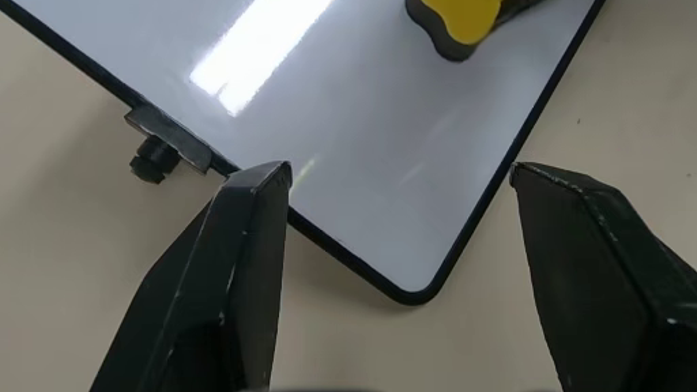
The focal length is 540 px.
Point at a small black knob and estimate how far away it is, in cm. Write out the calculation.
Position in the image: (155, 159)
Edges: (140, 179), (166, 144)
Span in pixels = √((166 − 140)² + (179 − 144)²) = 44 px
Physical span ≈ 1.4 cm
Depth = focal length × physical span / span in pixels = 540 × 1.4 / 44 = 17.2 cm
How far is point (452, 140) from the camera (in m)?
0.204
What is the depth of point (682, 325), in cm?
6.2
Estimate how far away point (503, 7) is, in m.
0.205
